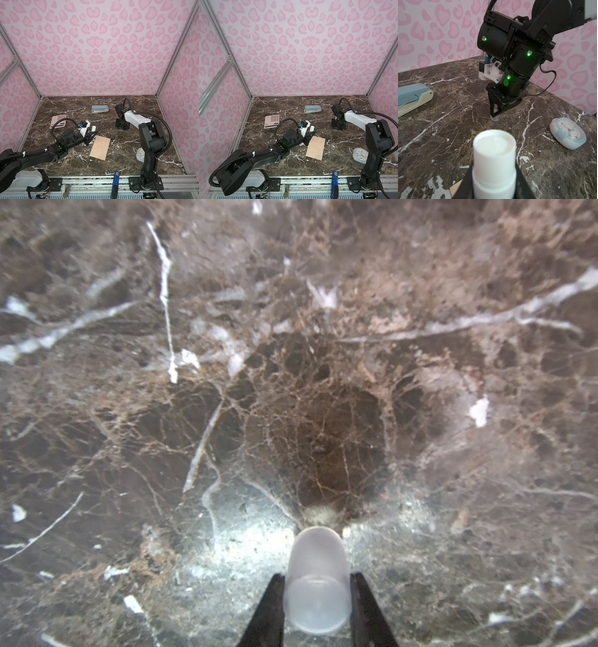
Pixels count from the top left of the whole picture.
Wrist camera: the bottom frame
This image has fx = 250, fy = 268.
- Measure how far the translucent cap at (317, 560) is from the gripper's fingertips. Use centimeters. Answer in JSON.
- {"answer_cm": 0.3}
